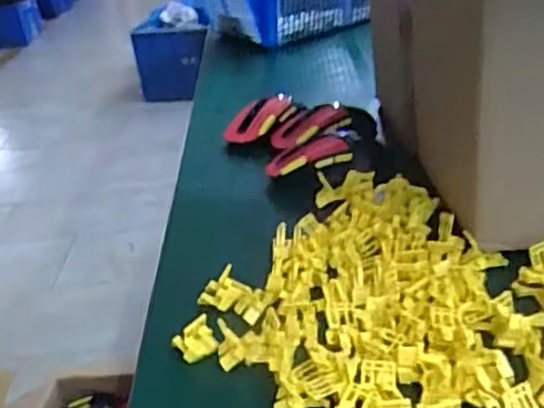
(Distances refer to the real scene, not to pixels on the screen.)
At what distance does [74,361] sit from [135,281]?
26.6cm

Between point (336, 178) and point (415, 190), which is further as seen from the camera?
point (336, 178)

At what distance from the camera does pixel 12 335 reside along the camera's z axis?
1.839 metres

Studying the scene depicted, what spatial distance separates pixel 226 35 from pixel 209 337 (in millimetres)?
834

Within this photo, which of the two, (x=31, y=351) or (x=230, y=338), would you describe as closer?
(x=230, y=338)

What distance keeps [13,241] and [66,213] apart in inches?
7.16

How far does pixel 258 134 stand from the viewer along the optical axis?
2.329 feet

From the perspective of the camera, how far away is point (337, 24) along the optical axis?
1093 millimetres

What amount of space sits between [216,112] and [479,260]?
41.7 cm

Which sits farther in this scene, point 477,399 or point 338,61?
point 338,61

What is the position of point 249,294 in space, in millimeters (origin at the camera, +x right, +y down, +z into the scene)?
(-16, 64, 461)

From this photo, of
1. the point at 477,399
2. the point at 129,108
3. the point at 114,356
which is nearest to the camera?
the point at 477,399

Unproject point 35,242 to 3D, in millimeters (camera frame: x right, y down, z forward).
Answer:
(-726, 119, 1994)

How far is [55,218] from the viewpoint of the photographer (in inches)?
80.91

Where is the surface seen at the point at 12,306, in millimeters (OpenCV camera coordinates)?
(-765, 303, 1908)

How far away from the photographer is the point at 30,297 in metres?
1.872

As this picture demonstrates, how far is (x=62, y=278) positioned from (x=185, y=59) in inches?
51.94

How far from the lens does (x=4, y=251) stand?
1.993m

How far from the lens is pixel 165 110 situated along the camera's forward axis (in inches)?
107.39

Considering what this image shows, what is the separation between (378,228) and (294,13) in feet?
2.107

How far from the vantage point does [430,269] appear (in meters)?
0.436

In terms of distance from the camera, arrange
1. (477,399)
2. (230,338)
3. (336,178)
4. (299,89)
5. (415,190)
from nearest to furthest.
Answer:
(477,399)
(230,338)
(415,190)
(336,178)
(299,89)

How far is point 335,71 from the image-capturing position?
0.877 meters
